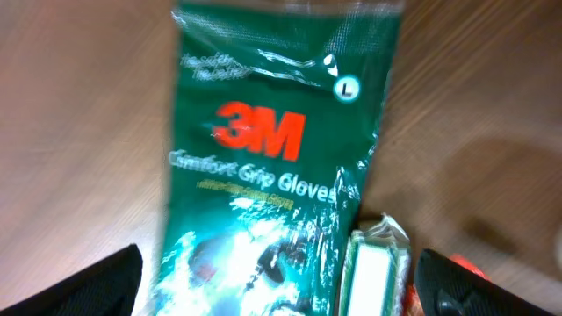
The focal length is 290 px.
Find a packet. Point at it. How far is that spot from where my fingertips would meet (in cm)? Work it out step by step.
Where the fingertips would meet: pixel (277, 261), depth ≈ 9.5 cm
Packet: pixel (284, 64), depth ≈ 18.2 cm
Forward = object depth - fingertip depth = 18.2 - 9.5 = 8.7 cm
Right of the fingertips ≈ 0.4 cm
Down from the fingertips ≈ -9.4 cm
Total distance = √(forward² + right² + down²) = √(8.7² + 0.4² + (-9.4)²) = 12.8 cm
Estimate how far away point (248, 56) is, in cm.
18.8
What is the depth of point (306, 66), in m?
0.179
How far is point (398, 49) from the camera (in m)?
0.174
